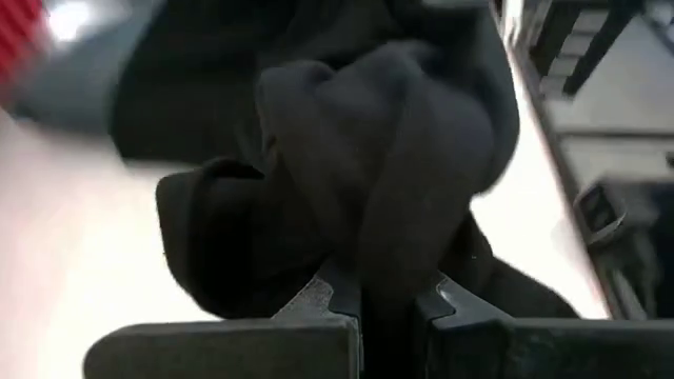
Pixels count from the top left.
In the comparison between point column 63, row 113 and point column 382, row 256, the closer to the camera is point column 382, row 256.
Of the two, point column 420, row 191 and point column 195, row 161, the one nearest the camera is point column 420, row 191.
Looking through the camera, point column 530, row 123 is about 16.1 inches away.
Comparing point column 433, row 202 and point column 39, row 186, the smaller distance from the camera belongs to point column 433, row 202.
